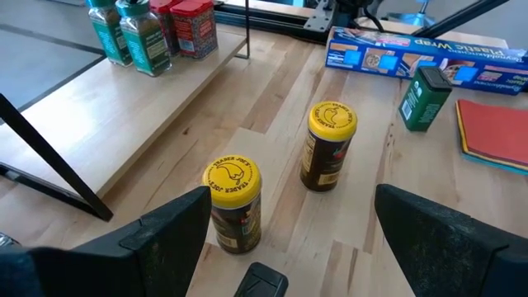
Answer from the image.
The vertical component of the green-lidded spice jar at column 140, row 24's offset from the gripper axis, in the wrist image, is 9.6 centimetres up.
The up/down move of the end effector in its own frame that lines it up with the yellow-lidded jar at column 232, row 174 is 3.7 centimetres down.
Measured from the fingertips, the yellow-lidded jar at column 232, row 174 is 11.4 centimetres away.
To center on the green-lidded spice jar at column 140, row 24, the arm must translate left.
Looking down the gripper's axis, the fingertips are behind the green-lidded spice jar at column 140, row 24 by 31.6 centimetres.
